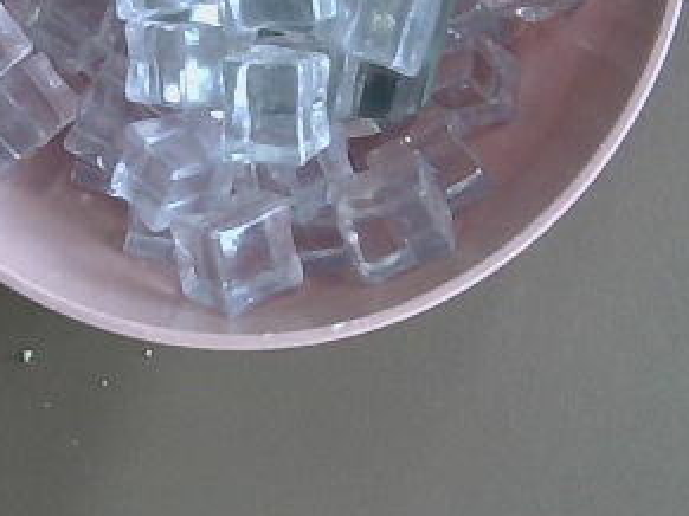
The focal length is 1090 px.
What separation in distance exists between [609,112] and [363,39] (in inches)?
2.31

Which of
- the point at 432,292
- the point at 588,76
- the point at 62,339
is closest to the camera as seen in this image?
the point at 432,292

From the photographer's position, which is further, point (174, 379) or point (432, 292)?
point (174, 379)

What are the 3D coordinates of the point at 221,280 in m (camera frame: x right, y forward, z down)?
(-0.029, 0.257, 0.005)

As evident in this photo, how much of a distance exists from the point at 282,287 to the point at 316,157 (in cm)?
3.2

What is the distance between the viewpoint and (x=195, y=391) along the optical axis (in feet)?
1.111

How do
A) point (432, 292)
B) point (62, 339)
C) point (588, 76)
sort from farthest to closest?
point (62, 339)
point (588, 76)
point (432, 292)

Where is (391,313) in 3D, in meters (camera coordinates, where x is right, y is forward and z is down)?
(0.010, 0.245, 0.012)

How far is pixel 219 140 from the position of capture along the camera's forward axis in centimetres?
25.4

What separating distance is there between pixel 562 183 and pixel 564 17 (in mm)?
59

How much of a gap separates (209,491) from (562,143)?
0.156m

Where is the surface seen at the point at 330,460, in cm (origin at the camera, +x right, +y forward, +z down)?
(-0.5, 34.2, 6.2)

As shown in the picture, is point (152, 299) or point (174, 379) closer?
point (152, 299)

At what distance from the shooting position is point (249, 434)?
340 millimetres

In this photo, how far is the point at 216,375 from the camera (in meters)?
0.339

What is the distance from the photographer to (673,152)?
1.123ft

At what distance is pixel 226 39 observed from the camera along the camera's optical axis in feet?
0.808

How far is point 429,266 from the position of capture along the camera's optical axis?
25.9cm

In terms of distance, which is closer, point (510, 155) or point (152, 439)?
point (510, 155)

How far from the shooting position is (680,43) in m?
0.341

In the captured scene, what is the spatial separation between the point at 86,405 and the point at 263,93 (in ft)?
0.450

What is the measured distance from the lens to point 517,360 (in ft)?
1.127

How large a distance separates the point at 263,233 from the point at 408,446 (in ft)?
0.365
